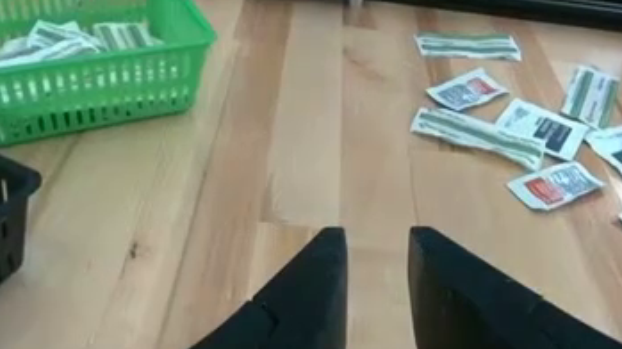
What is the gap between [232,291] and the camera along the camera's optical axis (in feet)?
0.922

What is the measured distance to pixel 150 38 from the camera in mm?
415

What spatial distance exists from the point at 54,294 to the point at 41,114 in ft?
0.378

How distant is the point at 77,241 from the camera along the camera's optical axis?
29.5cm

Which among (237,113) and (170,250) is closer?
(170,250)

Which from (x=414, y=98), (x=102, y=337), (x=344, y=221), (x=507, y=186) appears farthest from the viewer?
(x=414, y=98)

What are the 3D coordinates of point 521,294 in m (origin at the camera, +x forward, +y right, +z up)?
(0.077, 0.028, -0.016)

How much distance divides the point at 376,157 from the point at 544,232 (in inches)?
4.31

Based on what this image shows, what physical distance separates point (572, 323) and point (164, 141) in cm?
31.8

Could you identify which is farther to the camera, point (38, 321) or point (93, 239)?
point (93, 239)

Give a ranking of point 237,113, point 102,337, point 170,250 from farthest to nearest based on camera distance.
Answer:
point 237,113 → point 170,250 → point 102,337

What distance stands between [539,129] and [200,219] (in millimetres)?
248

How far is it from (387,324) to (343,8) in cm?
33.8

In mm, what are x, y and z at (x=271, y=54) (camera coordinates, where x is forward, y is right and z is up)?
(452, -30, 95)

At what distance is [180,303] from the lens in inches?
10.75

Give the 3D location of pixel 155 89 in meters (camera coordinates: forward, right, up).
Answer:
(0.355, -0.095, 0.052)

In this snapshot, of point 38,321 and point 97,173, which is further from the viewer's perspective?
point 97,173

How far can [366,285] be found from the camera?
0.291 meters

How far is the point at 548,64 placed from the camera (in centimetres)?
48.4

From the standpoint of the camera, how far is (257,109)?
1.293 ft

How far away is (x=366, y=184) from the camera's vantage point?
0.348 meters

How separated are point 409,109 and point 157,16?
0.194m

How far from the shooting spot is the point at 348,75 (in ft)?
1.443
